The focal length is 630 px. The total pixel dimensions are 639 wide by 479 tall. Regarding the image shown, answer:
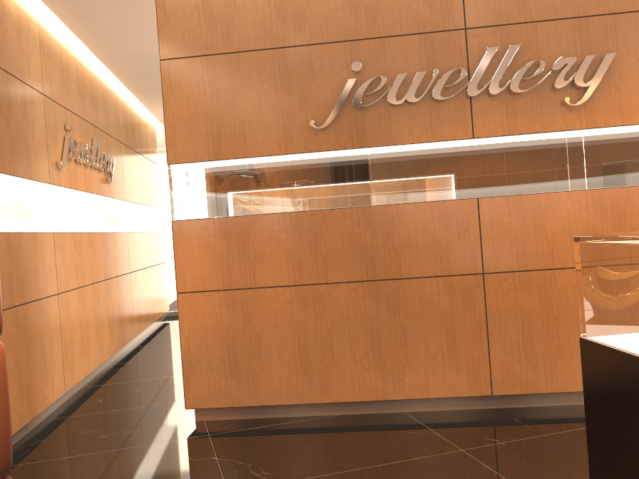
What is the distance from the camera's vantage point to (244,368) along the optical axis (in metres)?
4.48

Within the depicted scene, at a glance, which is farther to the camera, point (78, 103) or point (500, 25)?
point (78, 103)

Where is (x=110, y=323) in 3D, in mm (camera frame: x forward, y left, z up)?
(6886, 2272, -916)

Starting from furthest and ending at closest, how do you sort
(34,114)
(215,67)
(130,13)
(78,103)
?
(78,103), (130,13), (34,114), (215,67)

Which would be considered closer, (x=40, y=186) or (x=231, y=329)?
(x=231, y=329)

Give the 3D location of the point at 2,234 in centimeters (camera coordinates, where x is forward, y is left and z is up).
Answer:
(425, 213, 3)

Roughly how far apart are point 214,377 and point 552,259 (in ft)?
8.10

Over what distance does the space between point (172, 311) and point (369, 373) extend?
7.12 meters

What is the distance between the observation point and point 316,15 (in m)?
4.36

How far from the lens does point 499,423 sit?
13.2ft

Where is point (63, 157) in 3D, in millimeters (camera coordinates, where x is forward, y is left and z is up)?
(5596, 2271, 724)

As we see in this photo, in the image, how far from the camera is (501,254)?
4.28 metres

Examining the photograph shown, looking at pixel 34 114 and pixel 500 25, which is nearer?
pixel 500 25

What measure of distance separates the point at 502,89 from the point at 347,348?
80.3 inches

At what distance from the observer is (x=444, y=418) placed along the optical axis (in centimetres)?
423

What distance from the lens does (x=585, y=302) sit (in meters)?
2.28

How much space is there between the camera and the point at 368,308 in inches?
172

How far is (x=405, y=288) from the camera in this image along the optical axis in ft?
14.3

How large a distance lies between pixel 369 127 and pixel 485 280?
1308mm

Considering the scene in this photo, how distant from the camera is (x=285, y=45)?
14.4 feet

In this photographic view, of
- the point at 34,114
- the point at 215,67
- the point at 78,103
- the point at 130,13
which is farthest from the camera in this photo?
the point at 78,103

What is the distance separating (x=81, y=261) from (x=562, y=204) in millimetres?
4286

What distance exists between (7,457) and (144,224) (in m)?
7.24
